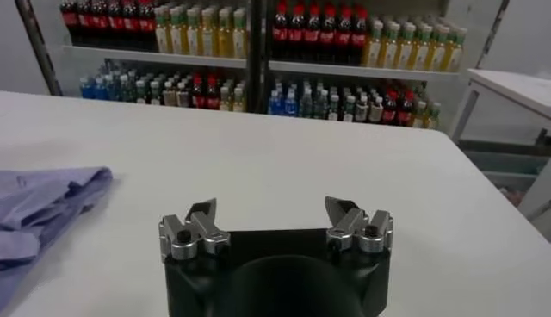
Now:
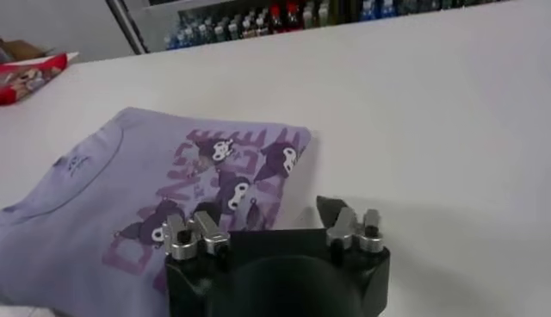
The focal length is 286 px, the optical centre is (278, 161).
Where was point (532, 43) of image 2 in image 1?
[332, 153]
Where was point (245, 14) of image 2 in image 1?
[170, 75]
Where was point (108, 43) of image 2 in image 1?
[14, 65]
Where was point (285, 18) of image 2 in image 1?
[205, 88]
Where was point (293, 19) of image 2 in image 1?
[211, 90]
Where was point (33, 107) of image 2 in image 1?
out of view
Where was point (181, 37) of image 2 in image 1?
[99, 80]
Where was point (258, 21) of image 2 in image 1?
[180, 85]
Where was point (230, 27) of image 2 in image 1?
[152, 83]
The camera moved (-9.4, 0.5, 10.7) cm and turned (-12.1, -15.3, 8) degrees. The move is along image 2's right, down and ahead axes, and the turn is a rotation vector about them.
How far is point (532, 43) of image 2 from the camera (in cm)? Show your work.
In image 1: (332, 153)
Lens distortion: small
With the camera's turn undone = (332, 153) rotated by (12.1, 15.3, -8) degrees = (414, 73)
Parallax in x = 414 - 532 = -118 px
Pixels from centre = 414 - 278 = 136 px
Depth = (focal length · move right - pixels from centre · move ahead) / parallax = (286 · (-9.4) - 136 · 10.7) / (-118) = (-2688.4 - 1455.2) / (-118) = -4143.6 / (-118) = 35.1 cm
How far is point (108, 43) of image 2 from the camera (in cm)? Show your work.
In image 1: (14, 65)
Lens distortion: small
With the camera's turn undone = (14, 65) rotated by (12.1, 15.3, -8) degrees = (104, 48)
Parallax in y = 48 - 43 = 5 px, too small to triangulate
Depth by eye ≈ 222.9 cm
